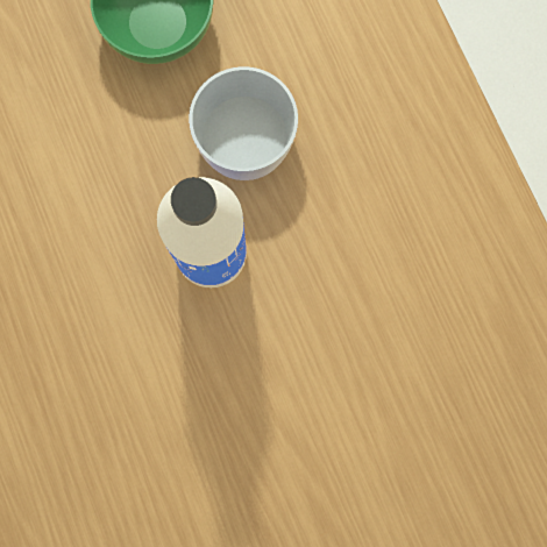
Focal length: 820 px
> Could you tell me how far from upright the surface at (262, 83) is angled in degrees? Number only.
6
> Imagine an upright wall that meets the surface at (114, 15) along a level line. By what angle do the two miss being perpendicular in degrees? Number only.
42
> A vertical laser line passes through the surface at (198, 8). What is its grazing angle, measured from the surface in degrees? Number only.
46
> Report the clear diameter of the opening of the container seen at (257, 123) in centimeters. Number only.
8.7
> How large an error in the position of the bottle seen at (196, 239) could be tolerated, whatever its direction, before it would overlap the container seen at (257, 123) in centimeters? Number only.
3.3
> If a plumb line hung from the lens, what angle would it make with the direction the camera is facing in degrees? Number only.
9
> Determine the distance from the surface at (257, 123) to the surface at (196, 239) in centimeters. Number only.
21.0
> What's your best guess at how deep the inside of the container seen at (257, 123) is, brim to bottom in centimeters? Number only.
4.7
